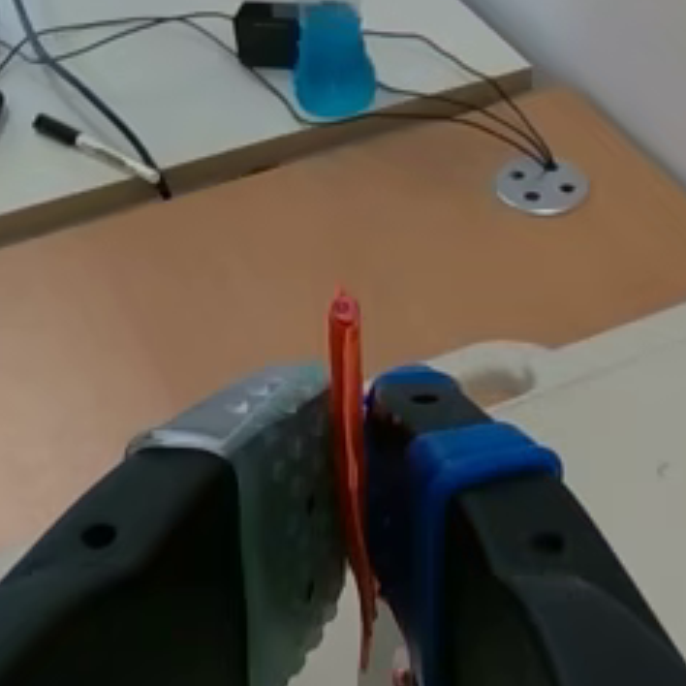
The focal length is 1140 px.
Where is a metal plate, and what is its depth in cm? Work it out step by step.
Position in the image: (530, 187)
Edge pixels: (495, 181), (587, 194)
Apparent span = √((587 − 495)² + (194 − 181)²) = 93 px
Physical span ≈ 7.5 cm
Depth = focal length × physical span / apparent span = 1140 × 7.5 / 93 = 91.9 cm
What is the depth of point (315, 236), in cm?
86.5
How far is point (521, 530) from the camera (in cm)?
9.3
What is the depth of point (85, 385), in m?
0.750
